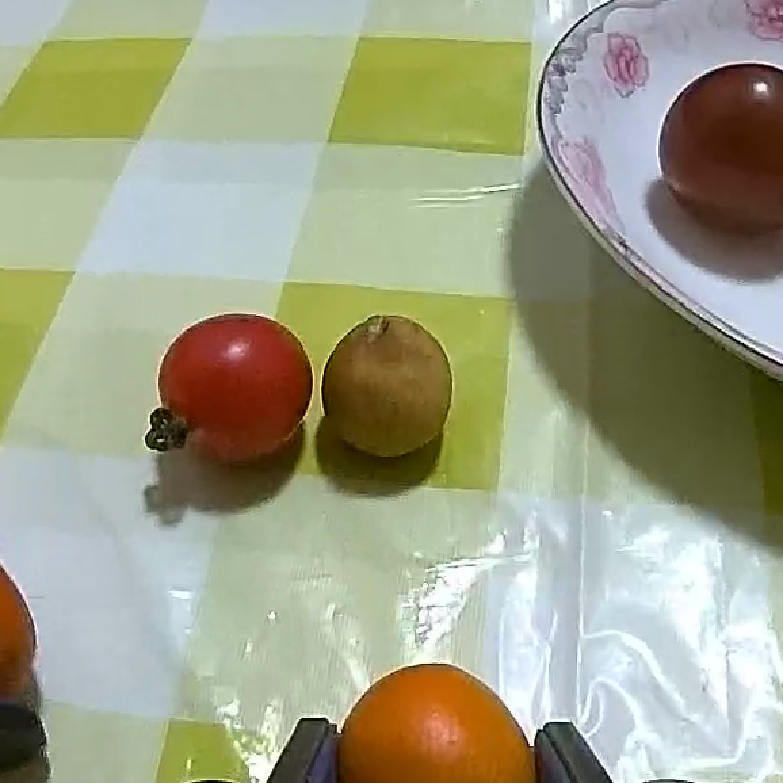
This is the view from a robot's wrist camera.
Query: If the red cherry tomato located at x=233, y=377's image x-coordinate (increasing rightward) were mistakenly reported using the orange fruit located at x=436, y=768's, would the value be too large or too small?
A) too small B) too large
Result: B)
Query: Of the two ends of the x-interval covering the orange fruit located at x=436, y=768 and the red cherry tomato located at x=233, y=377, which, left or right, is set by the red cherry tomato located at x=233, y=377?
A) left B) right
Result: A)
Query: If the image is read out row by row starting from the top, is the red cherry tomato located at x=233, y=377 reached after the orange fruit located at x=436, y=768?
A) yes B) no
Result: B)
